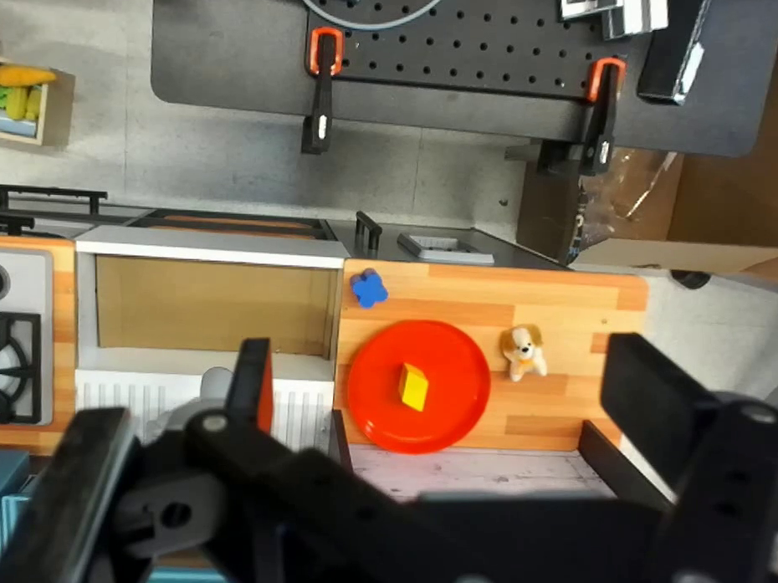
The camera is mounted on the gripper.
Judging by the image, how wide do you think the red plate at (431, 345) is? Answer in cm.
17.8 cm
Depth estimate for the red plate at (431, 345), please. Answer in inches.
30.2 in
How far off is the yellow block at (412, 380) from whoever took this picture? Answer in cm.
73.5 cm
